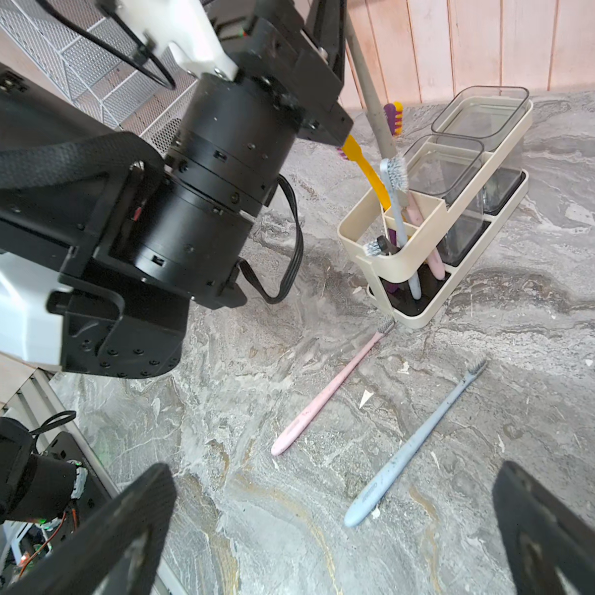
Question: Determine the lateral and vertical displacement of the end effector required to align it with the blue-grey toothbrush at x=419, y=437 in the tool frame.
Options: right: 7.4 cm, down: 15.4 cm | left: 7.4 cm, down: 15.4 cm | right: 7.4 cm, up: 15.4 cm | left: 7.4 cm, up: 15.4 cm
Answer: right: 7.4 cm, down: 15.4 cm

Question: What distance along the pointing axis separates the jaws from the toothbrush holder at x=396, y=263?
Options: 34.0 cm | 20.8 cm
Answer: 20.8 cm

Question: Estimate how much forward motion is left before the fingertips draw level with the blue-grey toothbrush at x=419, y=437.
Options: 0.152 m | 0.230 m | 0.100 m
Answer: 0.152 m

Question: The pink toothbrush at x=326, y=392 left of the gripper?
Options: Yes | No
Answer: Yes

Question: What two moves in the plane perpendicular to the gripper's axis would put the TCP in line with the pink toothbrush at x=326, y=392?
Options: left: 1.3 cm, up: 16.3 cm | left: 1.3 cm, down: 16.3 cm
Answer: left: 1.3 cm, down: 16.3 cm

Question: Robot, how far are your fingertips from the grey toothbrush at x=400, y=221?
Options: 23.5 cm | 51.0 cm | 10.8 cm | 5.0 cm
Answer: 23.5 cm

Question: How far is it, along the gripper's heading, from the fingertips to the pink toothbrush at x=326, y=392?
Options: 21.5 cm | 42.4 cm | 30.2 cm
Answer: 21.5 cm

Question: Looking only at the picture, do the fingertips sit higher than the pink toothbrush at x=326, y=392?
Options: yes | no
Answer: no

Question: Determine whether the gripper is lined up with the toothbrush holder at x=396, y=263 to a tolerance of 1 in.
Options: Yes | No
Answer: No

